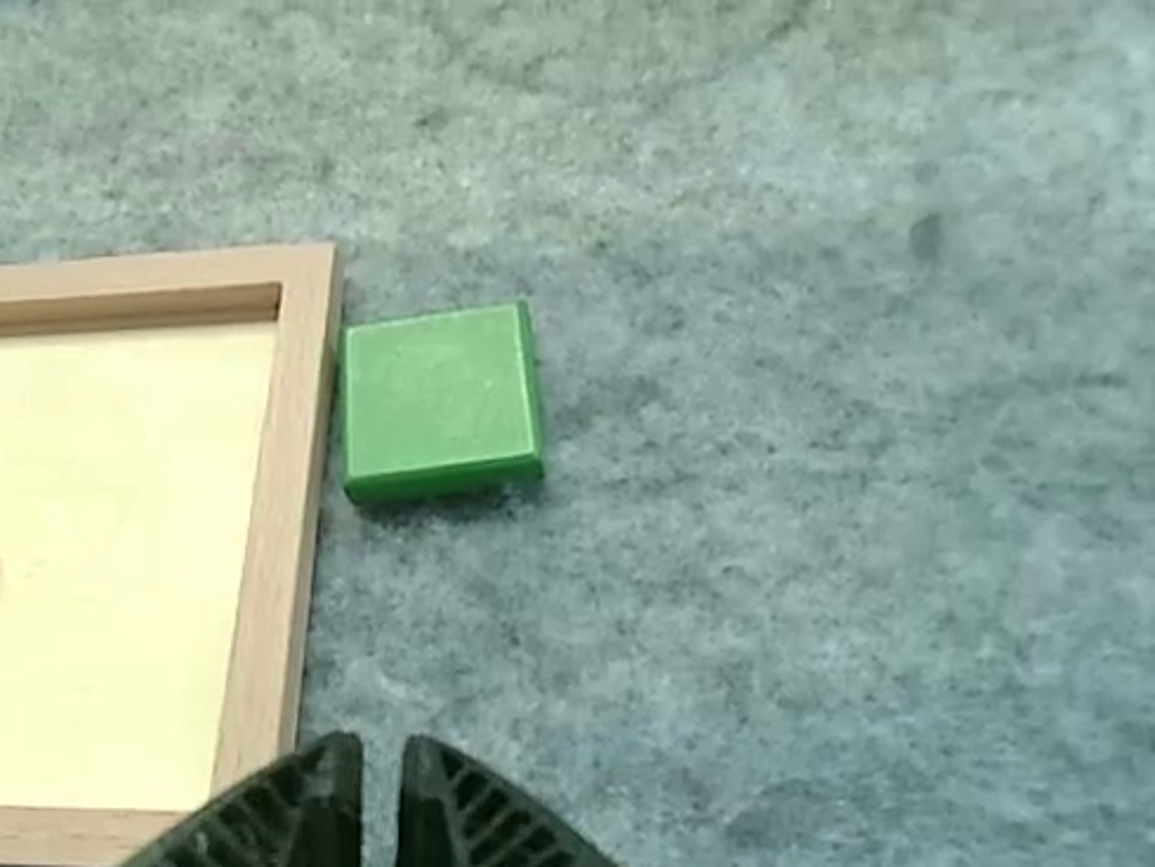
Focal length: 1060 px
* **measured distance the square wooden tray seen at (x=121, y=411) to the green square seen at (x=439, y=387):** 6.5 centimetres
* **the green square width estimate:** 3.4 centimetres
